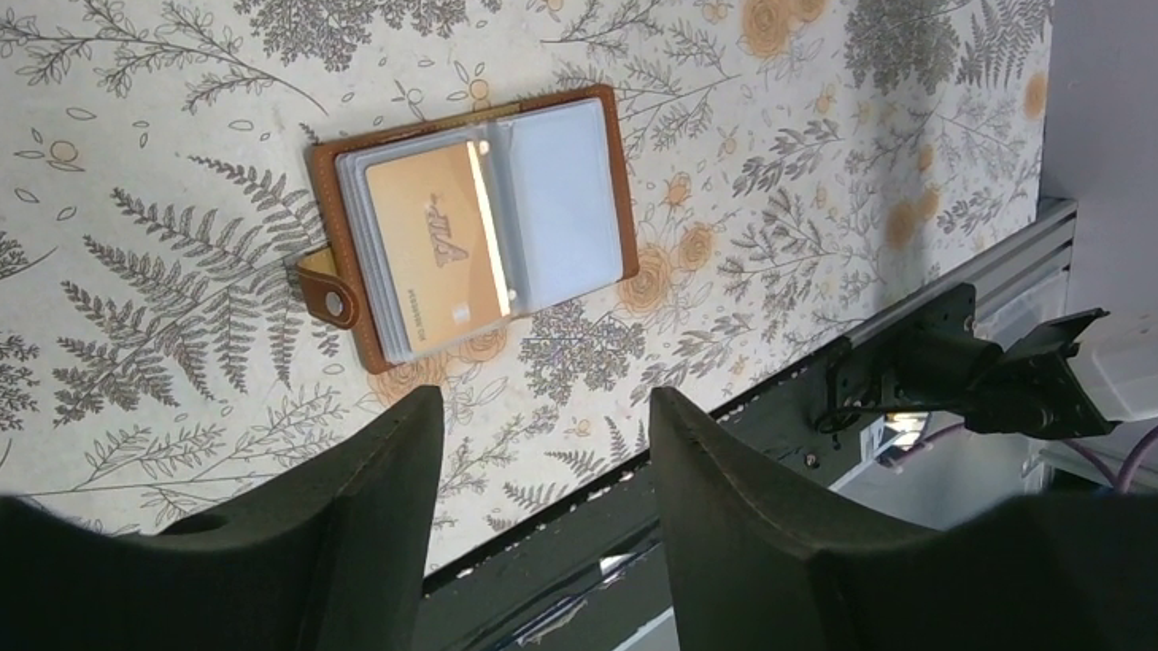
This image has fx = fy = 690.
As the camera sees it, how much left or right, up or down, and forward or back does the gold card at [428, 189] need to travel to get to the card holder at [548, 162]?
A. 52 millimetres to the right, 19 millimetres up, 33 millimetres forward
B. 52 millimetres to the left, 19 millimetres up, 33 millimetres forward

A

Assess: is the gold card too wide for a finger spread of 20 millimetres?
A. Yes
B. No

A

